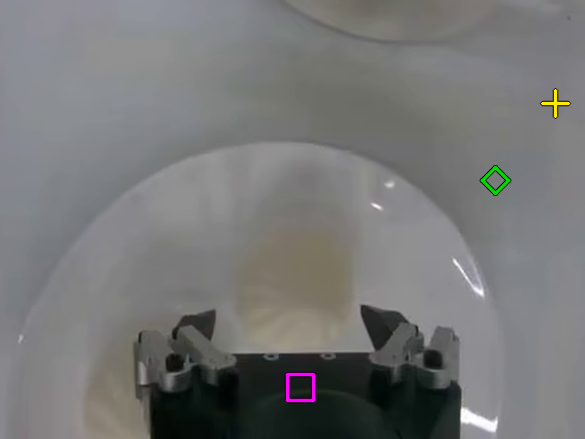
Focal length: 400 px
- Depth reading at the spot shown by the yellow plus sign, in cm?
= 32.6
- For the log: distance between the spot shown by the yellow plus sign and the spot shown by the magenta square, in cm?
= 31.6
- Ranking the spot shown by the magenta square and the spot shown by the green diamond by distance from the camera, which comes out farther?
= spot shown by the green diamond
